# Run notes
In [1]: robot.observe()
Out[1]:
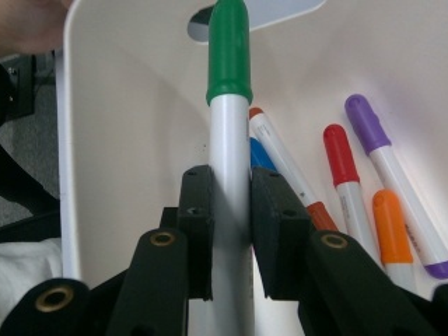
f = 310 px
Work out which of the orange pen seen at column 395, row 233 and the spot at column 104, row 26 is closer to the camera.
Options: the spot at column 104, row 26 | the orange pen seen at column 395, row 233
the spot at column 104, row 26
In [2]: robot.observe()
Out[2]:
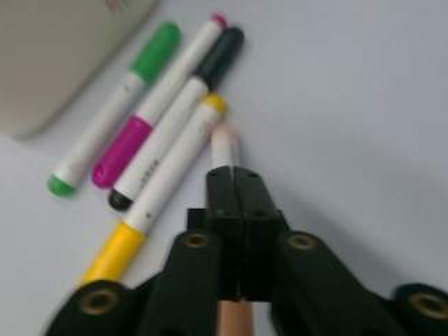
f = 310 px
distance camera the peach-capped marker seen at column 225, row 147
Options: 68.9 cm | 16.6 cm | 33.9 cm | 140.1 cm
16.6 cm
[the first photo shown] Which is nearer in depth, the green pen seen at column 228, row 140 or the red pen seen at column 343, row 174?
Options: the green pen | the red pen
the green pen
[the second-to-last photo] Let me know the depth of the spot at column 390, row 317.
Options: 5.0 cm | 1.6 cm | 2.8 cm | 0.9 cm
5.0 cm
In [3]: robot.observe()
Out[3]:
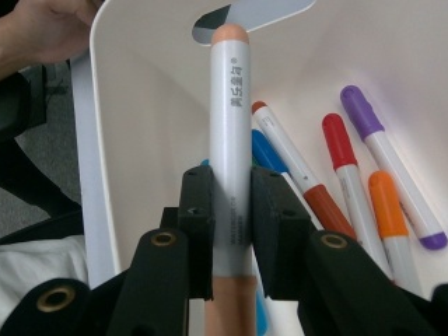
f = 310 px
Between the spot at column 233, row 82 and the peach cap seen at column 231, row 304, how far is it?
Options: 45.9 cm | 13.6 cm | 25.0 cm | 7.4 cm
7.4 cm
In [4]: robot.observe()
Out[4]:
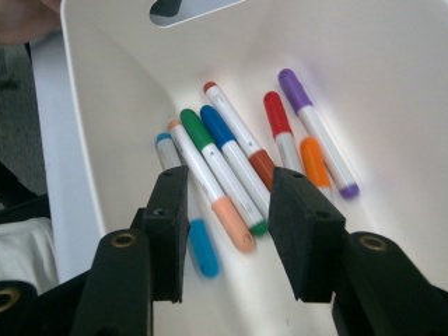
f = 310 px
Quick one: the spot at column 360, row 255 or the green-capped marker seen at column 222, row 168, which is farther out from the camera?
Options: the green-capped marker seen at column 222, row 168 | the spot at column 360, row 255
the green-capped marker seen at column 222, row 168
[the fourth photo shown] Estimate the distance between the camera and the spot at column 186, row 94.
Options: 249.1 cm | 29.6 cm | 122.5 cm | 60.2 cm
29.6 cm
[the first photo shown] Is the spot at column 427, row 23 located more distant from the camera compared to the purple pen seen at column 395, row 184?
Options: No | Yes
No
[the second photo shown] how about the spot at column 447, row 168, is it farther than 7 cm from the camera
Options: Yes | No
Yes
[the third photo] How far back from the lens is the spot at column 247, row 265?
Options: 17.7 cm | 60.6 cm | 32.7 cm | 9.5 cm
9.5 cm
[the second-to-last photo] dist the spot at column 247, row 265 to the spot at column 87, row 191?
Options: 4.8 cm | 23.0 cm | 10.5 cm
23.0 cm
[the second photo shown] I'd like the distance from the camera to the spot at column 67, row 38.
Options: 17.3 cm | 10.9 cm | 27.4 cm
17.3 cm
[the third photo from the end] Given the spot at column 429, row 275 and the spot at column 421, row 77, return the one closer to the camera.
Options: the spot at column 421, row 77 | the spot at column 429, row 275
the spot at column 429, row 275
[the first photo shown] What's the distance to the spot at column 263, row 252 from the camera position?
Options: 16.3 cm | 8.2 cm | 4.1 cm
8.2 cm
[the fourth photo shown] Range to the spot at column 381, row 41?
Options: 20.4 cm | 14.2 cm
20.4 cm
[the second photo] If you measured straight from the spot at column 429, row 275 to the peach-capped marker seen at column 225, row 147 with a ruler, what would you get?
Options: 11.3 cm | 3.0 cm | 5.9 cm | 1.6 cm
11.3 cm
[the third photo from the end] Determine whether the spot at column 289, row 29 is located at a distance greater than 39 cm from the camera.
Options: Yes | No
No
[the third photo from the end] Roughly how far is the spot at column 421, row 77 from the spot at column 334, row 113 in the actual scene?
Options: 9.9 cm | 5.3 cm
5.3 cm
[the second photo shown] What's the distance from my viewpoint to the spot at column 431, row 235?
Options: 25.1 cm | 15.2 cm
15.2 cm
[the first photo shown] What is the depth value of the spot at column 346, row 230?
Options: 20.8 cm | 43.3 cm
20.8 cm
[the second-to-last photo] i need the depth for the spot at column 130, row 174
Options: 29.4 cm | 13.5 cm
13.5 cm
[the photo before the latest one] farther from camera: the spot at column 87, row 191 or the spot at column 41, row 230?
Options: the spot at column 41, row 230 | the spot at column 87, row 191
the spot at column 41, row 230
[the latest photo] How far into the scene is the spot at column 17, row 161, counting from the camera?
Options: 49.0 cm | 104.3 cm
104.3 cm
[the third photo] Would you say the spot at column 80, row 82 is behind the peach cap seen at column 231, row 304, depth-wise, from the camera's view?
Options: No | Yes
Yes
